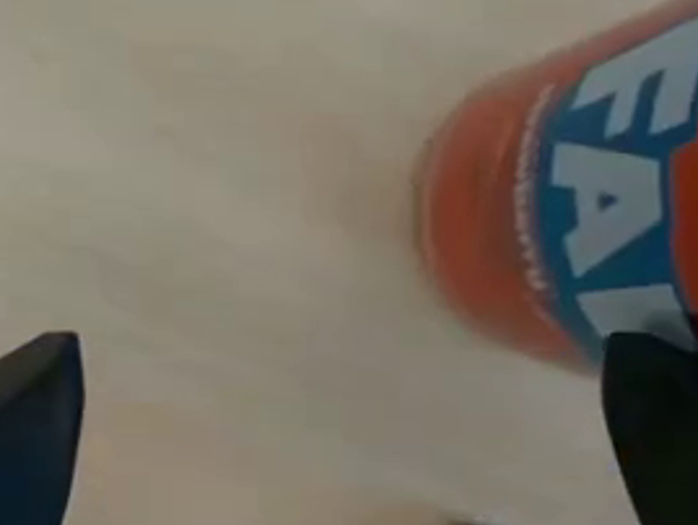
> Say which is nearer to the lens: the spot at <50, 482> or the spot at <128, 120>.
spot at <50, 482>
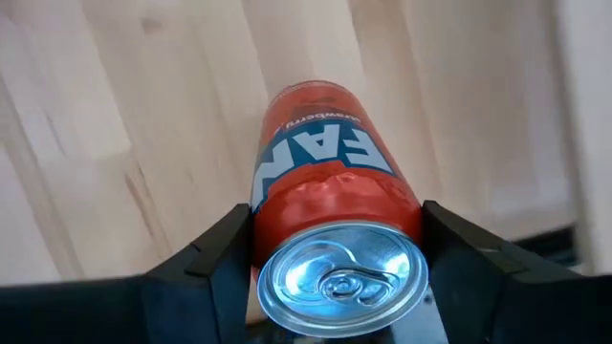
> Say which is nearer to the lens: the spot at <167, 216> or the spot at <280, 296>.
spot at <280, 296>
